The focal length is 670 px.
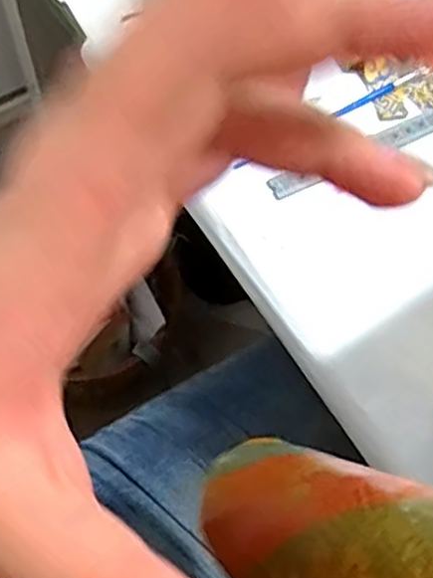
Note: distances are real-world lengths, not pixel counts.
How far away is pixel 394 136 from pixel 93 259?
374 mm

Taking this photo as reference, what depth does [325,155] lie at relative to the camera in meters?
0.154

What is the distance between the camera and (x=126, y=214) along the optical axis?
0.120 meters

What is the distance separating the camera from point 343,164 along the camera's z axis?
154 millimetres

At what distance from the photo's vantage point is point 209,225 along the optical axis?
409 mm

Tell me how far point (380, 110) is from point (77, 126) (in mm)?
385

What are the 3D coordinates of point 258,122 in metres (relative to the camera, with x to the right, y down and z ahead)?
(0.009, -0.034, 0.150)

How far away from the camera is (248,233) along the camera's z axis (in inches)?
16.43

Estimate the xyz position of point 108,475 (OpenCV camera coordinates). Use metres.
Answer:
(-0.082, 0.142, 0.490)

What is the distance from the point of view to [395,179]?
0.154 m

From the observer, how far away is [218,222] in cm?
41.1

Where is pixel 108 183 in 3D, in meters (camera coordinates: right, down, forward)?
(-0.018, -0.016, 0.114)

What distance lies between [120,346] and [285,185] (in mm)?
520

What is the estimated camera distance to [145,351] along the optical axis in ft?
2.803

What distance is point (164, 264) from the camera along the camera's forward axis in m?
0.924
